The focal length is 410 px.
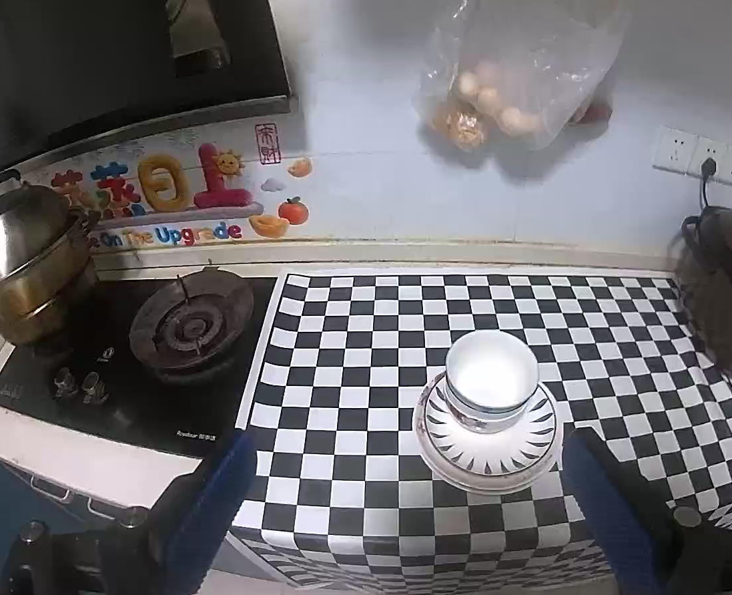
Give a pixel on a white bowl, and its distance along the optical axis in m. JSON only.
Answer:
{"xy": [492, 379], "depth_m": 0.460}

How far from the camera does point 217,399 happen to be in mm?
593

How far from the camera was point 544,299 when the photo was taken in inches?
28.49

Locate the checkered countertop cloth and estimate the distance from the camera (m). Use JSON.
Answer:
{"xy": [472, 302], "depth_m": 0.730}

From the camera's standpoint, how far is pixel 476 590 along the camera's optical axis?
1.998 feet

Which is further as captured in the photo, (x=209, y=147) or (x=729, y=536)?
(x=209, y=147)

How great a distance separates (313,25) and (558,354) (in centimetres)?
66.6

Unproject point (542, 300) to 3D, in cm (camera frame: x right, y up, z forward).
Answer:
(32.6, -0.3, 72.1)

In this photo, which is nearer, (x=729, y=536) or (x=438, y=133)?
(x=729, y=536)

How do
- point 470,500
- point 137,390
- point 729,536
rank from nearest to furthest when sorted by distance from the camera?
point 729,536, point 470,500, point 137,390

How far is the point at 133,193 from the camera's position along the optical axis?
783mm

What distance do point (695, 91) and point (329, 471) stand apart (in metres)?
0.888

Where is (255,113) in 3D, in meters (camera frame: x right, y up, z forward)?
(-0.173, 0.278, 0.574)

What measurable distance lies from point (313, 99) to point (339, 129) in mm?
72

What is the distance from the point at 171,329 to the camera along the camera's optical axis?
2.267 feet

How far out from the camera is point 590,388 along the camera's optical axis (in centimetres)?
56.7

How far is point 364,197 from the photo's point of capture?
2.498 ft

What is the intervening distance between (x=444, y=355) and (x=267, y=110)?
0.470m

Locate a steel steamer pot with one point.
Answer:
(28,262)

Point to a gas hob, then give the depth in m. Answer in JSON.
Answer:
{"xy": [191, 328], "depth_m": 0.692}

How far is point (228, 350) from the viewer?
66.0cm
